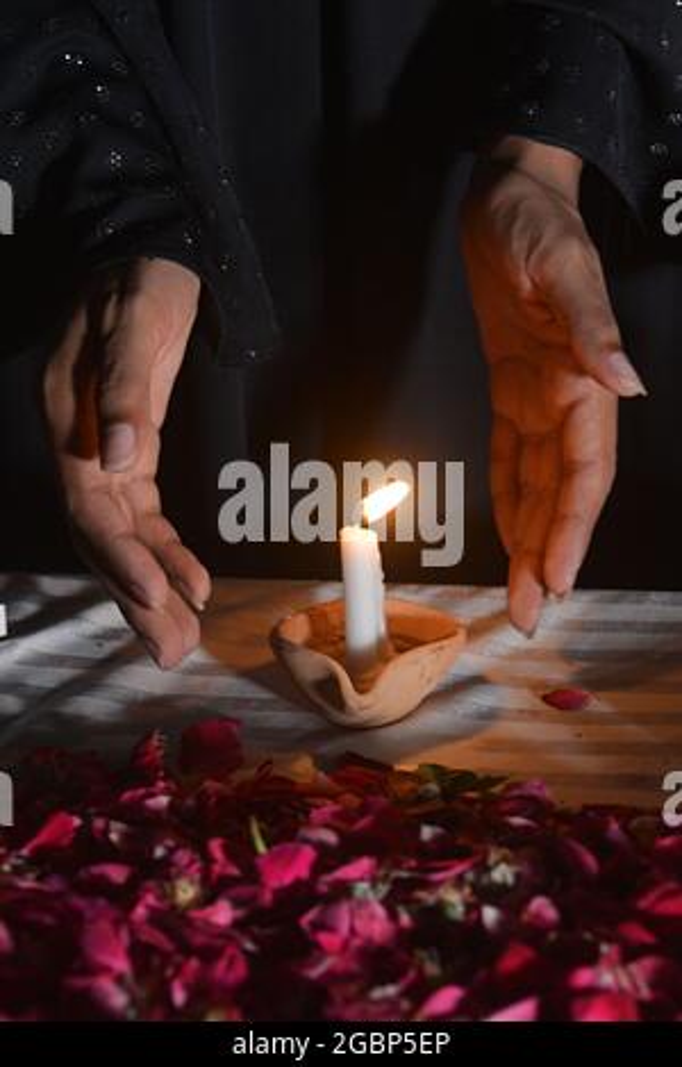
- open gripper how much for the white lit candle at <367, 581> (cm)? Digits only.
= 1.5
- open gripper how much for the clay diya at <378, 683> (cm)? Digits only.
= 6.6
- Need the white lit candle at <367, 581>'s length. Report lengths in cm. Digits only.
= 7.1
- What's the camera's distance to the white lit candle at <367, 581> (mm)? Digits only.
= 856
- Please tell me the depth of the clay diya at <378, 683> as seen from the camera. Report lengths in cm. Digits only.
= 83.9
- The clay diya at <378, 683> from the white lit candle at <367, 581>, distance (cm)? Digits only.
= 4.2
